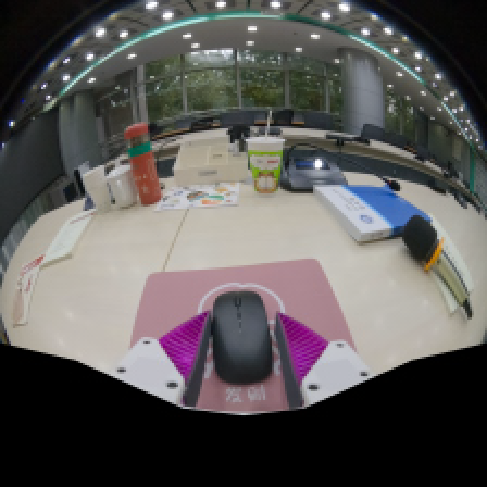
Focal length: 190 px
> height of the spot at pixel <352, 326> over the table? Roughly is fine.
About 0 in
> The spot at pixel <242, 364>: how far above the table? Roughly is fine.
About 1 in
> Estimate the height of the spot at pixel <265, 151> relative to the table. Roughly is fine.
About 4 in
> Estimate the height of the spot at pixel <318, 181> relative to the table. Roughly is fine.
About 1 in
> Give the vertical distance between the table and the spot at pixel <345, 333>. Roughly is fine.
About 0 in
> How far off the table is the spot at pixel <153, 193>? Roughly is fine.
About 1 in
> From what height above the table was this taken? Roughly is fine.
About 8 in
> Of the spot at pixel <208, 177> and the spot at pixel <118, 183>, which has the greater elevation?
The spot at pixel <118, 183>
